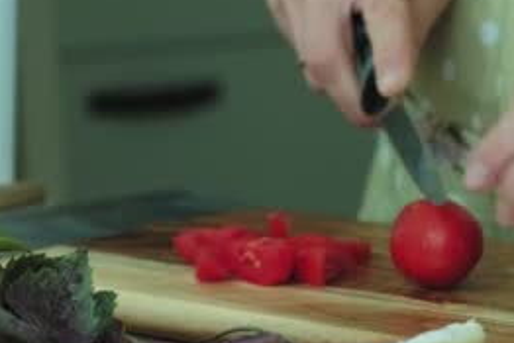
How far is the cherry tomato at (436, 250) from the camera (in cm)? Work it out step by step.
Edge pixels: (389, 244), (483, 244)
Real span ≈ 4.7 cm
Span in the image = 483 − 389 = 94 px
Focal length ≈ 2680 px
Distance from the camera = focal length × real span ÷ span in the image = 2680 × 4.7 ÷ 94 = 134.0 cm
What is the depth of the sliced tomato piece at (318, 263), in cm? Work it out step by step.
Edge pixels: (295, 267), (347, 267)
Real span ≈ 2.6 cm
Span in the image = 347 − 295 = 52 px
Distance from the camera = focal length × real span ÷ span in the image = 2680 × 2.6 ÷ 52 = 134.0 cm
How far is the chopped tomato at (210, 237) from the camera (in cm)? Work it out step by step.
Edge pixels: (183, 260), (255, 229)
Real span ≈ 4.1 cm
Span in the image = √((255 − 183)² + (260 − 229)²) = 78 px
Distance from the camera = focal length × real span ÷ span in the image = 2680 × 4.1 ÷ 78 = 140.9 cm
